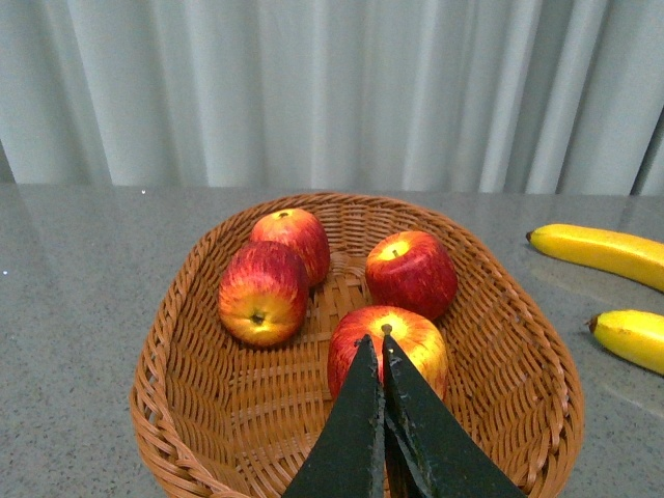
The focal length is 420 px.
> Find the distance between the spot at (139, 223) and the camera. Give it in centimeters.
The estimated depth of the spot at (139, 223) from the camera is 52.4 centimeters.
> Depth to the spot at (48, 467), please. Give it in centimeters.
The spot at (48, 467) lies at roughly 23.6 centimeters from the camera.
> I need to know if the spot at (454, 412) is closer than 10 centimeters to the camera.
no
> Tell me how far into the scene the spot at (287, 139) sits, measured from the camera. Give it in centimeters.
Relative to the camera, the spot at (287, 139) sits at a depth of 63.6 centimeters.
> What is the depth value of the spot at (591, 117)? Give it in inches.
Along the camera's viewing axis, the spot at (591, 117) is 23.8 inches out.
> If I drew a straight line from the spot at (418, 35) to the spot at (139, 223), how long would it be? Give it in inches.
As the crow flies, the spot at (418, 35) to the spot at (139, 223) is 17.3 inches.
